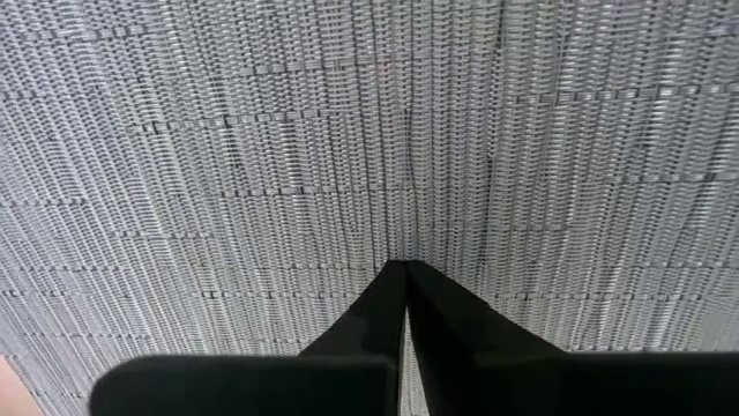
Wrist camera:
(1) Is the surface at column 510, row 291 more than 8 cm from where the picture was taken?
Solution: yes
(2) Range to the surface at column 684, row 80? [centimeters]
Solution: around 7.8 cm
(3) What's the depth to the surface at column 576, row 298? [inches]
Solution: around 4.2 in
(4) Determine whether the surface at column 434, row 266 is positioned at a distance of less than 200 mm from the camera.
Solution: yes
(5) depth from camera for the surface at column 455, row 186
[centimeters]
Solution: around 9.4 cm
